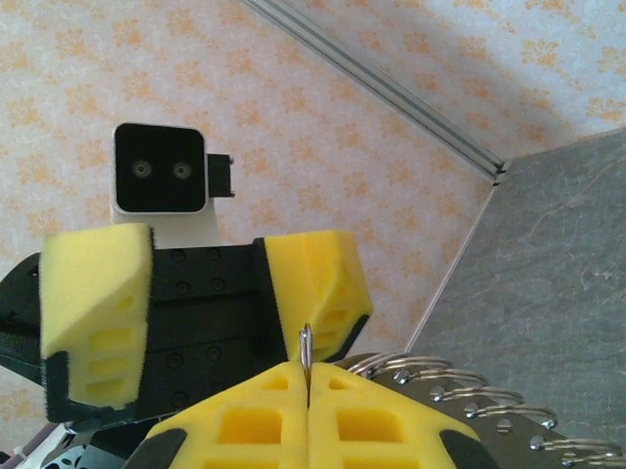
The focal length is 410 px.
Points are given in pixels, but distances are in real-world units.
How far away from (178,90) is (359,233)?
0.423 meters

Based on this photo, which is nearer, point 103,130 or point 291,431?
point 291,431

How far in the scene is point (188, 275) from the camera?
168 millimetres

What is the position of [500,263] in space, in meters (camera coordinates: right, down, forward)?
(0.289, 0.045, 0.633)

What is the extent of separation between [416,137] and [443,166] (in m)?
0.081

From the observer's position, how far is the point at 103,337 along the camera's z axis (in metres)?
0.107

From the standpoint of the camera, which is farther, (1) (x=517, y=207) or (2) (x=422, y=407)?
(1) (x=517, y=207)

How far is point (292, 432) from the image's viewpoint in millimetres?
64

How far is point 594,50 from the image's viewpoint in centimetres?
48.1

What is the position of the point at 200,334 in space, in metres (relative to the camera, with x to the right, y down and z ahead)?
(-0.044, 0.039, 0.160)

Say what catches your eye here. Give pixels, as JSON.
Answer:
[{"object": "thin metal keyring", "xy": [306, 348]}]

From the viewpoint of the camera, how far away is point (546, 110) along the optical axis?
2.033ft

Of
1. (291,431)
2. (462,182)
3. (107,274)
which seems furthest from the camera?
(462,182)

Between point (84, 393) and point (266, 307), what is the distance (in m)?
0.067

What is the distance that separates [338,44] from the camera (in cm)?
75.5

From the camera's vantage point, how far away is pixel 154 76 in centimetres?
71.9

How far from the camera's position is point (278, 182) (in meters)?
0.769

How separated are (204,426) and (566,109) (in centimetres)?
68.9
